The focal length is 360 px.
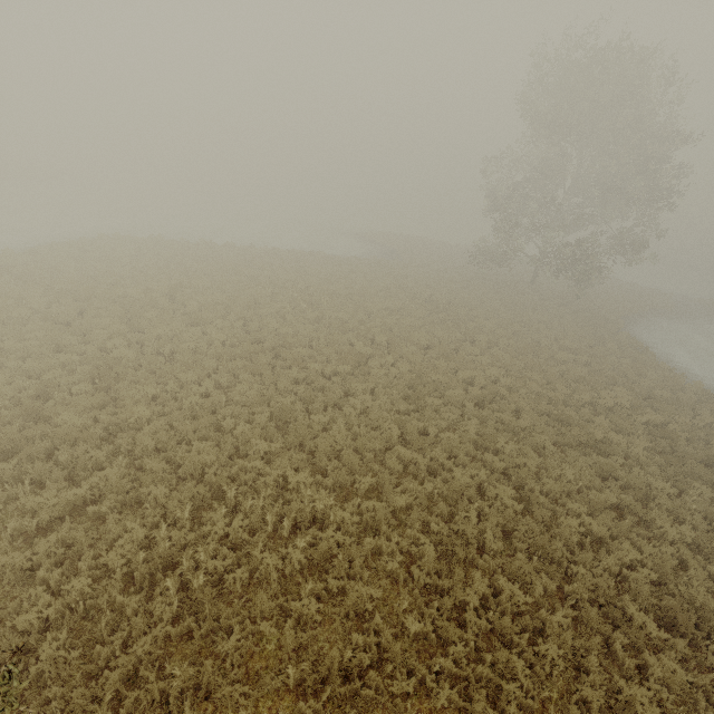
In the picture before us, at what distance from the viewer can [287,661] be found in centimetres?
585

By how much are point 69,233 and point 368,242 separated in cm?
2865

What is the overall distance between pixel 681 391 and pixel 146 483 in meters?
22.9

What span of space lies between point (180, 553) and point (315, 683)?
131 inches

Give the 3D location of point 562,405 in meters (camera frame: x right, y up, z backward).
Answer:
(8.27, -1.95, -14.35)

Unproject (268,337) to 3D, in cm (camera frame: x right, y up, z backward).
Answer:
(-390, 86, -1568)

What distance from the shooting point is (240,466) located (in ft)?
30.5

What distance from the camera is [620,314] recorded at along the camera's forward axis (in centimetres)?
2867

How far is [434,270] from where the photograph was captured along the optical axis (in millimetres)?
33250

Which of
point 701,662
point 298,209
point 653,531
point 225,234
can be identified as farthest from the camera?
point 298,209

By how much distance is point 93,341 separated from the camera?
13.6m

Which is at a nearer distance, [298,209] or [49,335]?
[49,335]

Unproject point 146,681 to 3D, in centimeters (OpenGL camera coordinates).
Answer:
(-320, -494, -544)

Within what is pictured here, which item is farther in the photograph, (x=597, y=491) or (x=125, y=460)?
(x=597, y=491)

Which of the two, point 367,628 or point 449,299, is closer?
point 367,628

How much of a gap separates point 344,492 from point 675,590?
25.2 feet

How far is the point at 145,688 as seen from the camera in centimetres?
548

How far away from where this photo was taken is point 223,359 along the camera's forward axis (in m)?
13.6

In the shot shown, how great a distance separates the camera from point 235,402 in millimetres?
11867

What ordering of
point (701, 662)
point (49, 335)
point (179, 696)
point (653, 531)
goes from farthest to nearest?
point (49, 335), point (653, 531), point (701, 662), point (179, 696)

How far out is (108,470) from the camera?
27.0 ft
